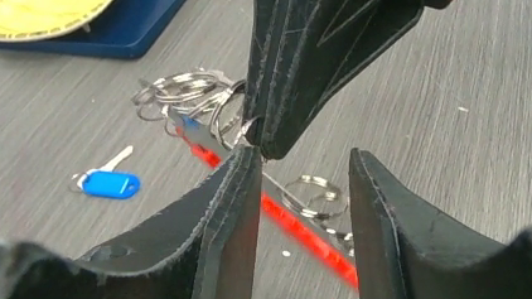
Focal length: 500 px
[request] Would a move to the left bring the gripper in line with the blue key? Reply YES or NO.
[reply] YES
[request] In gripper-forward terms, how far away is the blue key from the tips (millimeters)? Number only.
[reply] 119
